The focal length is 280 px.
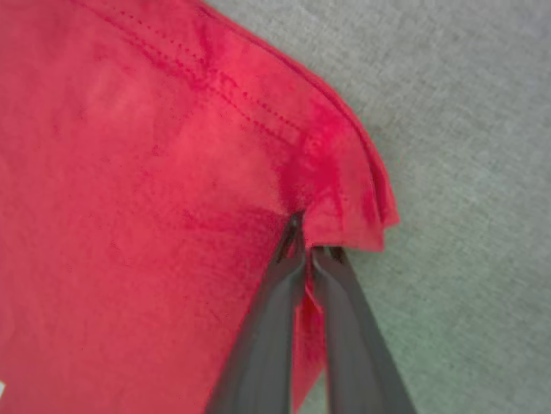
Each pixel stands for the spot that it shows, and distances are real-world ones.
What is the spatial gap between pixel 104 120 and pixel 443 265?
122 millimetres

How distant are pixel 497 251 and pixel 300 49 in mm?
89

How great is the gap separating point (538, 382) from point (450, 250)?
0.062 meters

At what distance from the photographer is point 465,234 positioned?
8.4cm

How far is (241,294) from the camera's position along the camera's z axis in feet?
0.316

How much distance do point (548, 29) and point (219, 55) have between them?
0.341 ft

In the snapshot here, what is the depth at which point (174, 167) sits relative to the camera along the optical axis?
96 mm

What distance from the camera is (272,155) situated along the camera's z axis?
9.1 centimetres

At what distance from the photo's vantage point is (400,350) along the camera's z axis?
91 millimetres

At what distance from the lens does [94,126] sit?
99mm

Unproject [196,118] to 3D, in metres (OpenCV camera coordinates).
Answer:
(-0.026, -0.029, 0.094)

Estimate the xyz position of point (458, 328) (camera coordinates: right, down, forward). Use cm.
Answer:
(6.1, 4.1, 8.8)

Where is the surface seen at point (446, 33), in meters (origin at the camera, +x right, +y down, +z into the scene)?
(0.051, -0.052, 0.078)

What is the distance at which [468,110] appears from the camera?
8.0 cm

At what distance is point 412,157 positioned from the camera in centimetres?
8.3

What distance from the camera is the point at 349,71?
82mm

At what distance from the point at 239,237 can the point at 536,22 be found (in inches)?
4.59

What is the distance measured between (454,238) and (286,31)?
8.2 cm
